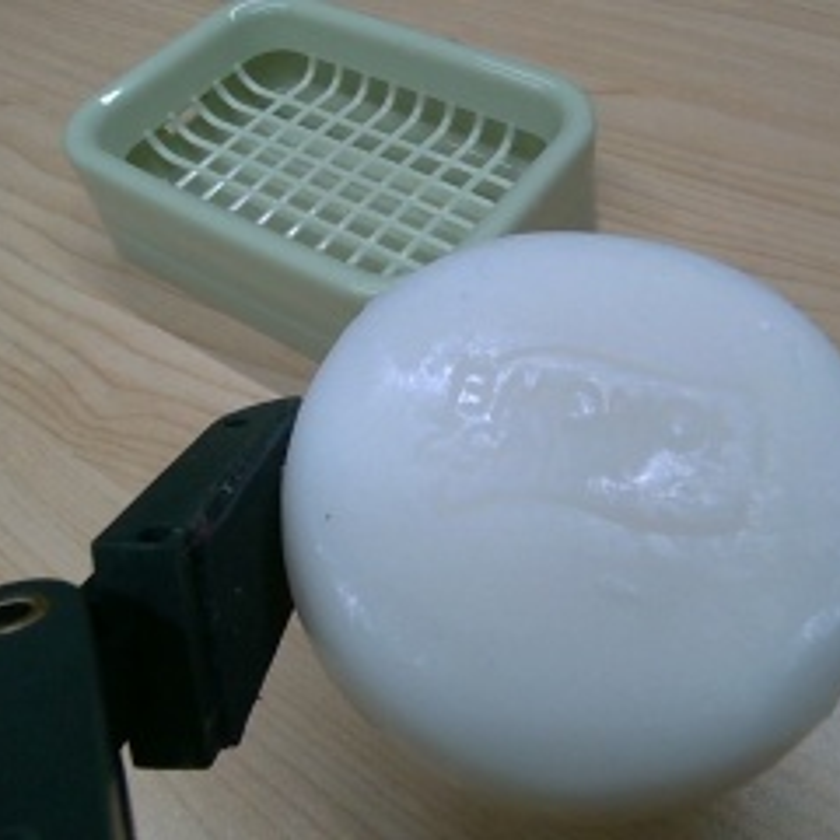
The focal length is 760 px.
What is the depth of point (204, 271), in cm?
18.3
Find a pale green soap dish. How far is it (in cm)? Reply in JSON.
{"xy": [320, 148], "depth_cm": 20.9}
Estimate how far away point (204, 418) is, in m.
0.178
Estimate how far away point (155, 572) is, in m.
0.065
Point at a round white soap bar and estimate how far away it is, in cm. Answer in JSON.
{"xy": [593, 509], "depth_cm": 7.2}
